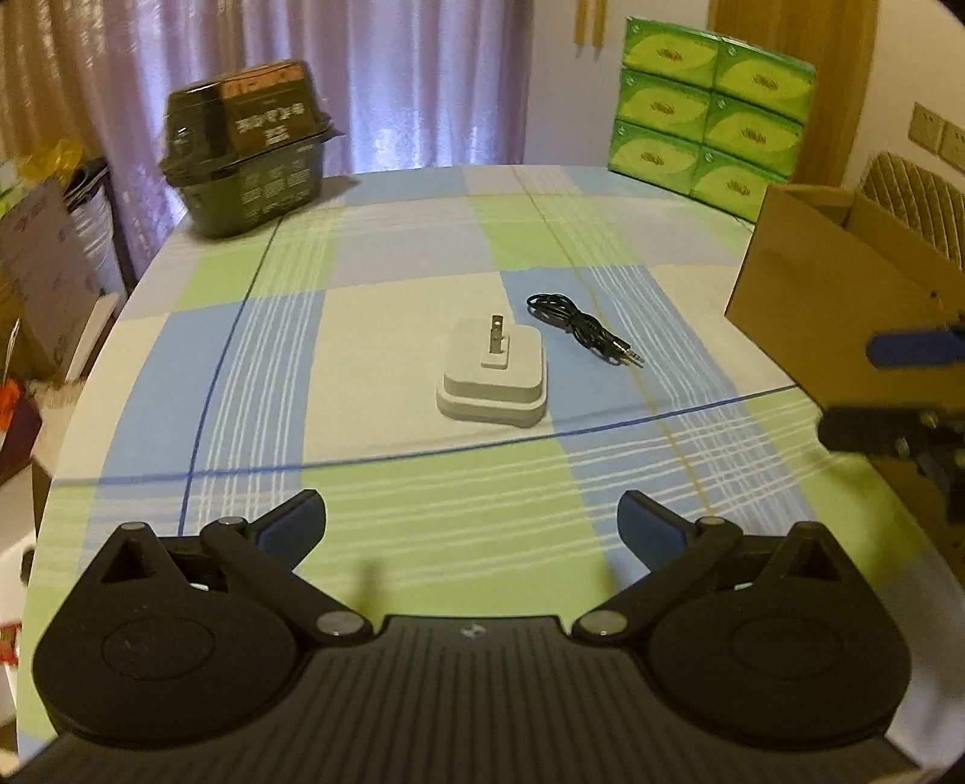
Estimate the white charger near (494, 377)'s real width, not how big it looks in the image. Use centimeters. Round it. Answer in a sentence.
From the image, the width of the white charger near (494, 377) is estimated at 6 cm.

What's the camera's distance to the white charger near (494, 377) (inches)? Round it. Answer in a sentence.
The range from the camera to the white charger near (494, 377) is 10 in.

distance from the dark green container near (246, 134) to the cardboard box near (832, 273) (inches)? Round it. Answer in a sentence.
The distance of the dark green container near (246, 134) from the cardboard box near (832, 273) is about 20 in.

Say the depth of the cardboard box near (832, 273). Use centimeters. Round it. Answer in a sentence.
The cardboard box near (832, 273) has a depth from the camera of 23 cm.

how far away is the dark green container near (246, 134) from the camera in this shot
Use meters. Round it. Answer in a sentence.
Looking through the camera, the dark green container near (246, 134) is about 0.35 m away.

